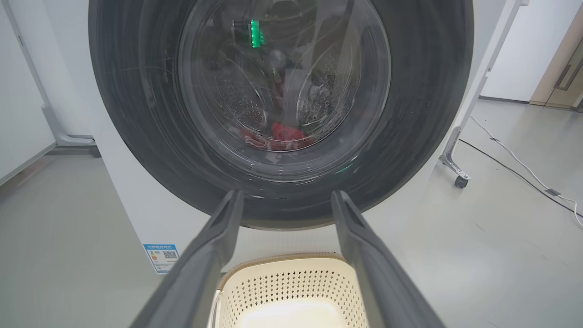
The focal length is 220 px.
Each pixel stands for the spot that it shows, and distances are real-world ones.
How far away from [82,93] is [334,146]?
37.2cm

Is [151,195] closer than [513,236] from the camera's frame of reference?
Yes

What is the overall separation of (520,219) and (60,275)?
1463 millimetres

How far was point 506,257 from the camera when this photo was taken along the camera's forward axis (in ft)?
2.161

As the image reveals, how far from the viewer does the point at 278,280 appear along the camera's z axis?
45.9cm

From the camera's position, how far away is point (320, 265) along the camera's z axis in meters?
0.456

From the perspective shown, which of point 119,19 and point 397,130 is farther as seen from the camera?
point 397,130

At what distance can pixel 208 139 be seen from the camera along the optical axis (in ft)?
1.150

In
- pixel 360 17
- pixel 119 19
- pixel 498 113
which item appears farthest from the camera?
pixel 498 113

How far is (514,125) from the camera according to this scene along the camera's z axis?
5.641ft

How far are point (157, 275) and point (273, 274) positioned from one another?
0.297 meters

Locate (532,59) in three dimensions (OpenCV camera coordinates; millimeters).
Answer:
(2373, -1005, 2026)

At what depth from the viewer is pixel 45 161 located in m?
0.856

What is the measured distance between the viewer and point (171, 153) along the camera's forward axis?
1.034ft

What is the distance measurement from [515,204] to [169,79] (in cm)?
127.5

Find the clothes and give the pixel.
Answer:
(284, 135)

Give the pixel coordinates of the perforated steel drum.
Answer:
(237, 97)

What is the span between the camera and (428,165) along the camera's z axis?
1.314ft

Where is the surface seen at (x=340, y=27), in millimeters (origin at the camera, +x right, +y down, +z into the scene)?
(67, -182, 295)
